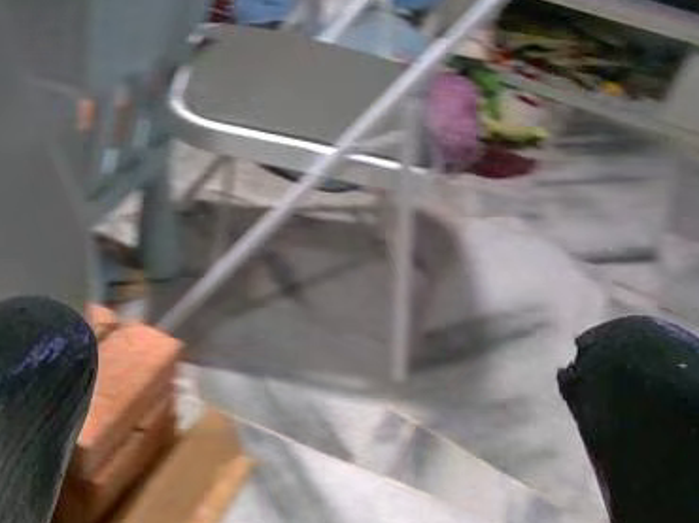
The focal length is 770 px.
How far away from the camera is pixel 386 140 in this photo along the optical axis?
3.206ft

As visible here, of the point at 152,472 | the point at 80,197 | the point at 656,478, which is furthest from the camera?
the point at 152,472

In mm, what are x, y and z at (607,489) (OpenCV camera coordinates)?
(32, 28, 97)

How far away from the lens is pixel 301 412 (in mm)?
1142

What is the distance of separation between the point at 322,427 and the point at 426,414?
174 millimetres

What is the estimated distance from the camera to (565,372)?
0.108m

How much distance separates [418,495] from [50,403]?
1050 mm

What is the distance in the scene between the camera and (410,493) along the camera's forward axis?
107.4cm

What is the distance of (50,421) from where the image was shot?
0.082 metres

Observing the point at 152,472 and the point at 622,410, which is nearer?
the point at 622,410

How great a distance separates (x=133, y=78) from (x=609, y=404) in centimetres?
94.6

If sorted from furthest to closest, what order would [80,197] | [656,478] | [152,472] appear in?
[152,472]
[80,197]
[656,478]

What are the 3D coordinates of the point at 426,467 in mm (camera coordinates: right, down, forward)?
(110, 301, 1117)

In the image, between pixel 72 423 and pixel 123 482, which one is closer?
pixel 72 423

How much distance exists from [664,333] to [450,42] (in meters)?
0.847

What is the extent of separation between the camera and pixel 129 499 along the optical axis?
35.41 inches

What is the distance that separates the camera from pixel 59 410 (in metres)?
0.084

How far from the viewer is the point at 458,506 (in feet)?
3.534

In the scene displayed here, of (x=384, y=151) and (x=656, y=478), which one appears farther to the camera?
(x=384, y=151)

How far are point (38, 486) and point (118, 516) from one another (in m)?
0.884

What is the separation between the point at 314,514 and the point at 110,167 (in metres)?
0.545

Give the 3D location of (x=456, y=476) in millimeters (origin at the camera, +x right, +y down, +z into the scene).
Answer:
(153, 314, 1118)

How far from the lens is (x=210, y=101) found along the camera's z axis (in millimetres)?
1014
